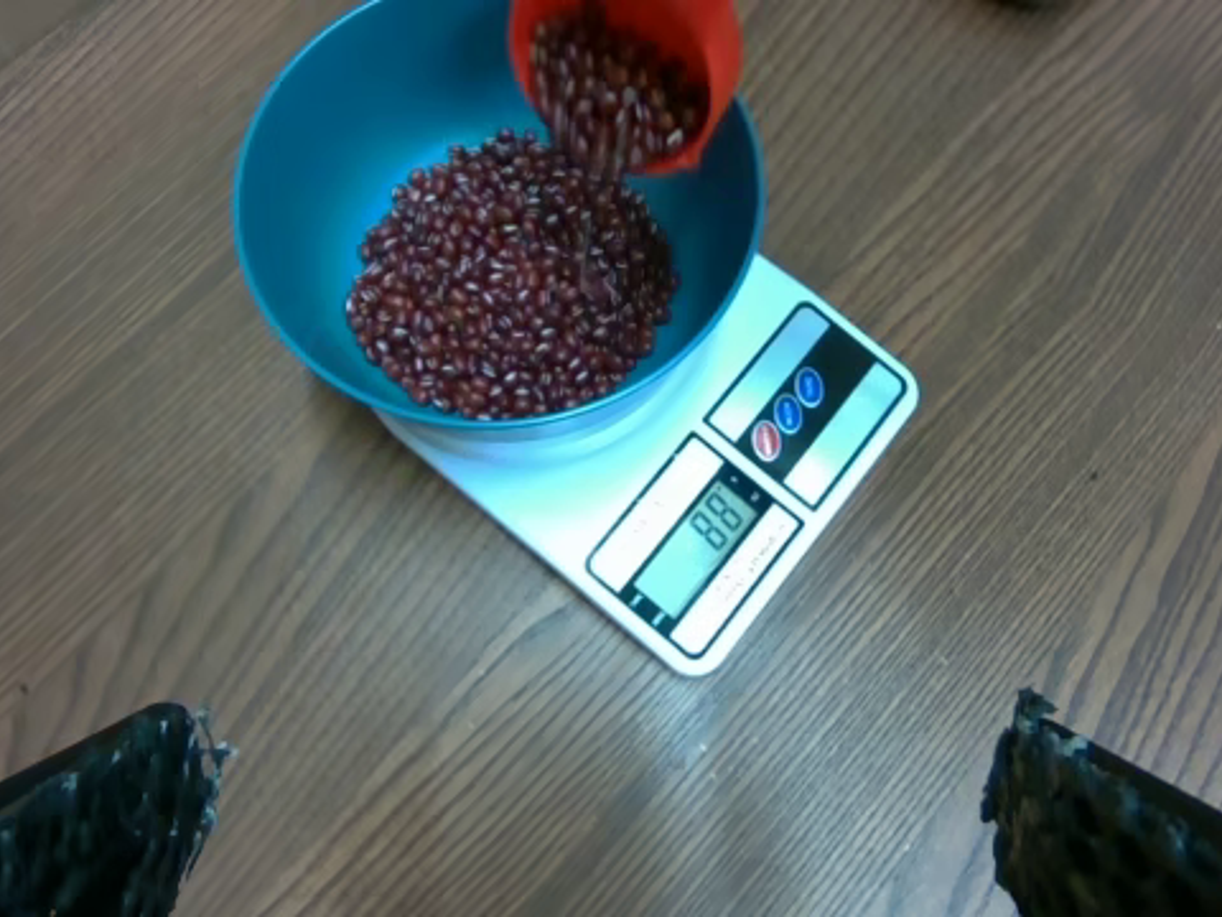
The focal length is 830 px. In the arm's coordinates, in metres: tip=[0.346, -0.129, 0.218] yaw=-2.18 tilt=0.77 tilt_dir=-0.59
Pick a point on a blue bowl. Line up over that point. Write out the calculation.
Blue bowl: pixel (393, 90)
Where the gripper would land: (618, 737)
Error right in the picture ≈ -0.083 m
Error up in the picture ≈ 0.225 m
Picture right, in the arm's axes = (cos(yaw), sin(yaw)) = (cos(-2.18), sin(-2.18)) = (-0.572, -0.820)
Picture up, in the arm's axes = (-sin(yaw), cos(yaw)) = (0.820, -0.572)
Move = error right × picture right + error up × picture up = -0.083 × (-0.572, -0.820) + 0.225 × (0.820, -0.572) = (0.232, -0.061) m
Target = tip + move = (0.346, -0.129) + (0.232, -0.061) = (0.578, -0.190) m
Length of the move = √(0.232² + (-0.061)²) = 0.240 m
Already lined up (within 0.02 m)? 0.240 ≥ 0.02, so no
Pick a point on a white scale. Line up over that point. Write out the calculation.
White scale: pixel (675, 492)
Where the gripper would land: (618, 737)
Error right in the picture ≈ 0.021 m
Error up in the picture ≈ 0.088 m
Picture right, in the arm's axes = (cos(yaw), sin(yaw)) = (cos(-2.18), sin(-2.18)) = (-0.572, -0.820)
Picture up, in the arm's axes = (-sin(yaw), cos(yaw)) = (0.820, -0.572)
Move = error right × picture right + error up × picture up = 0.021 × (-0.572, -0.820) + 0.088 × (0.820, -0.572) = (0.060, -0.068) m
Target = tip + move = (0.346, -0.129) + (0.060, -0.068) = (0.406, -0.197) m
Length of the move = √(0.060² + (-0.068)²) = 0.091 m
Already lined up (within 0.02 m)? 0.091 ≥ 0.02, so no
